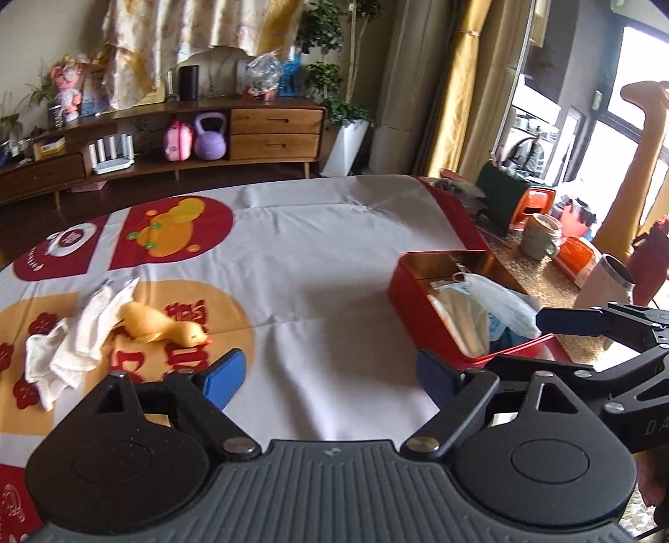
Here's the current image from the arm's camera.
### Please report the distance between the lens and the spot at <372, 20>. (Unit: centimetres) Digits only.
134.9

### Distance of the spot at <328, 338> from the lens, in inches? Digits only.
14.3

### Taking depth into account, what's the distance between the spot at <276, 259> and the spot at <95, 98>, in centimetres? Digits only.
177.1

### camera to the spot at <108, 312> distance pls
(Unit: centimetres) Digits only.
28.3

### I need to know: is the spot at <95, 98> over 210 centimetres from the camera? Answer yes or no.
No.

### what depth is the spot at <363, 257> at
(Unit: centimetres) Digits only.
49.7

